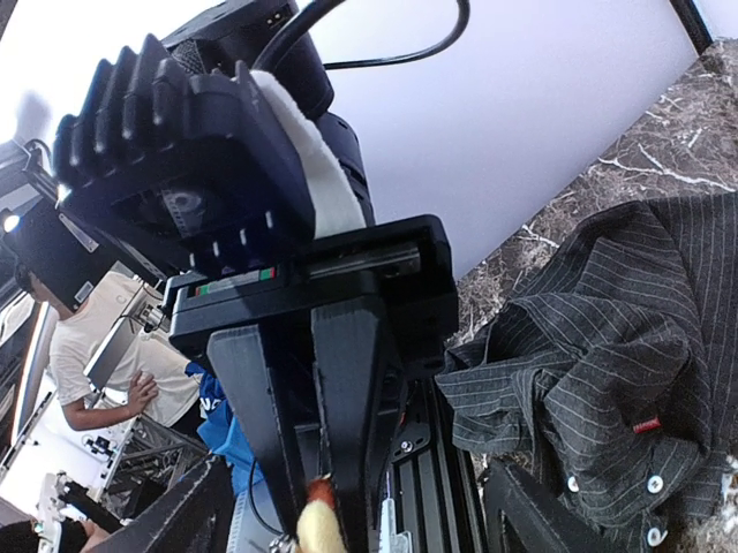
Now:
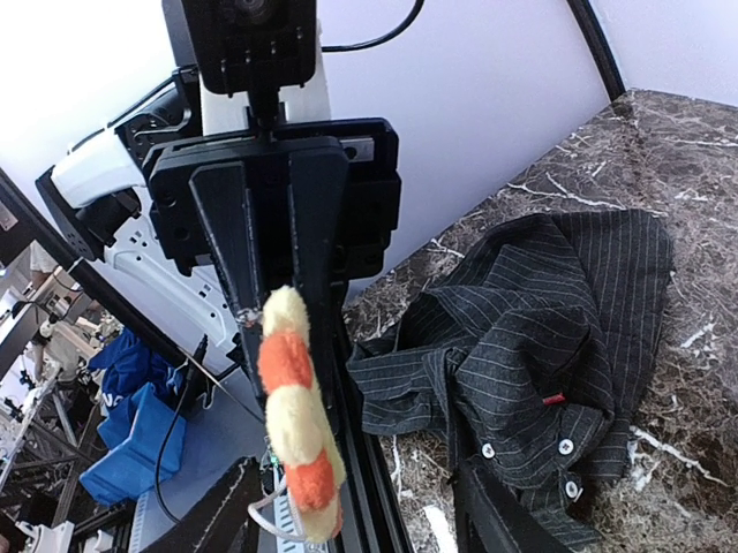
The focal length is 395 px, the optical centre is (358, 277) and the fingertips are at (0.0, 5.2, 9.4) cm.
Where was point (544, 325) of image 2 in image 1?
[638, 362]
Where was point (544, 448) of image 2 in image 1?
[632, 487]
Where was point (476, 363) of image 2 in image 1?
[564, 396]
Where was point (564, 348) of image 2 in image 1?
[660, 382]
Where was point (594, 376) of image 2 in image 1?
[693, 401]
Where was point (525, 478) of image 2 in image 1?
[608, 518]
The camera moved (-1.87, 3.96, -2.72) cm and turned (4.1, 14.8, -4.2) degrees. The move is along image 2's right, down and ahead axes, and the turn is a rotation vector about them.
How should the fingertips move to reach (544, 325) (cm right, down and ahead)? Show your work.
Same point in image 1: (638, 362)
Lens distortion: too large to triangulate
Depth ≈ 23.3 cm
Right of the camera ≈ 11.9 cm
Down from the camera ≈ 3.1 cm
Offset = (right, down, depth) - fingertips = (11.9, 3.1, 23.3) - (0.0, 5.2, 9.4) = (11.9, -2.1, 13.9) cm
Is that point where the fingertips would close? no
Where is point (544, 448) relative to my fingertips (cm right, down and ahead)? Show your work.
Same point in image 1: (632, 487)
Lens distortion: too large to triangulate
Depth ≈ 24.3 cm
Right of the camera ≈ 13.3 cm
Down from the camera ≈ 12.3 cm
Offset = (right, down, depth) - fingertips = (13.3, 12.3, 24.3) - (0.0, 5.2, 9.4) = (13.3, 7.1, 14.9) cm
Is that point where the fingertips would close? no
